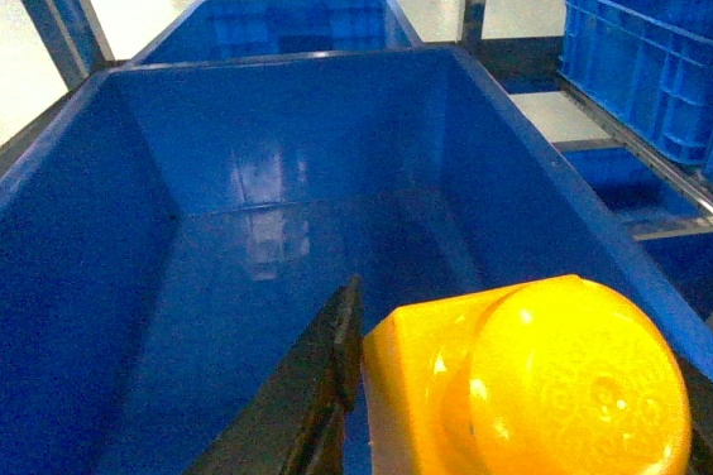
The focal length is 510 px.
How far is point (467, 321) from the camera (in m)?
0.077
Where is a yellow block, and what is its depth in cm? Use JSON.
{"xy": [531, 385], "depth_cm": 6.1}
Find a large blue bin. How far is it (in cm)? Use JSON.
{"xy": [254, 259], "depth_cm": 51.5}
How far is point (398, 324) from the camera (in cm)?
8.2
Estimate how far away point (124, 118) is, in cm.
48.6
